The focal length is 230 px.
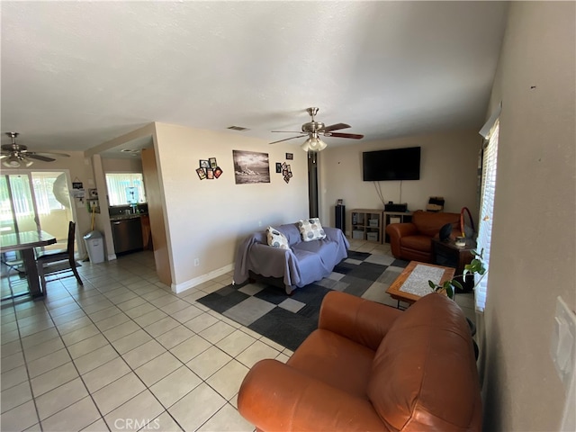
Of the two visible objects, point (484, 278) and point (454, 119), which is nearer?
point (484, 278)

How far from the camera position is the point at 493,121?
1.72 m

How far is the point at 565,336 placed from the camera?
429mm

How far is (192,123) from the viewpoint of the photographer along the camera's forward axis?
317cm

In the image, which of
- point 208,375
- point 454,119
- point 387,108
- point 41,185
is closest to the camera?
point 208,375

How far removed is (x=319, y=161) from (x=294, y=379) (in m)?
5.70

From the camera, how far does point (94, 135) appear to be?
3.51 metres

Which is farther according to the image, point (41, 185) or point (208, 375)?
point (41, 185)

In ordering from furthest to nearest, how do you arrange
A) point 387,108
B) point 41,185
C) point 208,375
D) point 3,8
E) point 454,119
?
1. point 41,185
2. point 454,119
3. point 387,108
4. point 208,375
5. point 3,8

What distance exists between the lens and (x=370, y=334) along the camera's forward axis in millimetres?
1485

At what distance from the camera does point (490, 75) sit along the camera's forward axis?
6.70ft

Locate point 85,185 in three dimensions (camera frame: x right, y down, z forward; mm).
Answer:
(-4248, -634, 4902)

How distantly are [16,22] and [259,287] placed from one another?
3165 millimetres

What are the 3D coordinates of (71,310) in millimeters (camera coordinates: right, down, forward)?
(-2781, 1220, 2996)

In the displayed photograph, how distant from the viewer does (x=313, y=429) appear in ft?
2.85

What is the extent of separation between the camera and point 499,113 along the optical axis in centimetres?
150

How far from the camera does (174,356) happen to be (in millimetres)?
2127

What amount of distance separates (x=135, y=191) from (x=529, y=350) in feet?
23.0

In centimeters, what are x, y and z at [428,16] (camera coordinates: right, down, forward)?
(76, -108, 127)

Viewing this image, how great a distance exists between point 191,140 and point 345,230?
4.24m

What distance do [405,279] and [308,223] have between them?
1.94 metres

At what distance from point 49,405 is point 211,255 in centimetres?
227

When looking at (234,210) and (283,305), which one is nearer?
(283,305)
